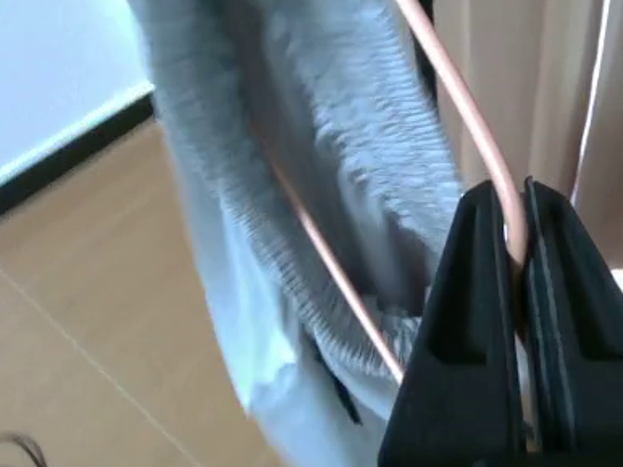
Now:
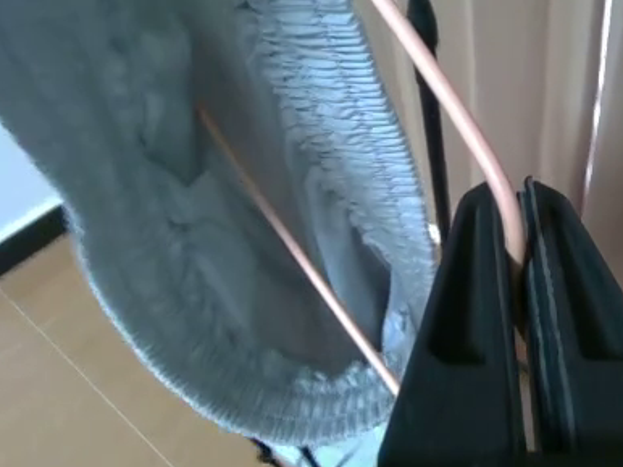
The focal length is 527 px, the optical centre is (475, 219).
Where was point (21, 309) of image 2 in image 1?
out of view
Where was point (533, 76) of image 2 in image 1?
[532, 35]
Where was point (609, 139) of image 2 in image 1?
[607, 103]
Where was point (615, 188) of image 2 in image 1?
[611, 154]
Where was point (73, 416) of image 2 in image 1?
[56, 374]
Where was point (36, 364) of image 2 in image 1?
[16, 322]
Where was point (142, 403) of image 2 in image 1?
[127, 362]
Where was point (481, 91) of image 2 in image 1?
[477, 50]
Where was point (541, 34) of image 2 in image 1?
out of view
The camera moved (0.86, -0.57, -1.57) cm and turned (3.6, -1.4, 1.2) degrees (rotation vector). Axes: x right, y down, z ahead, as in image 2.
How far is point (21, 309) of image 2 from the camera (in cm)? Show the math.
Same point in image 1: out of view, so can't triangulate
Depth ≈ 129.5 cm
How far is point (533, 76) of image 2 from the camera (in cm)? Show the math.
Same point in image 1: (532, 35)
Lens distortion: small
Corrected for the turn = (532, 35) rotated by (-3.6, 1.4, -1.2) degrees = (540, 70)
Parallax in x = 540 - 533 = 7 px, too small to triangulate
Depth ≈ 79.4 cm
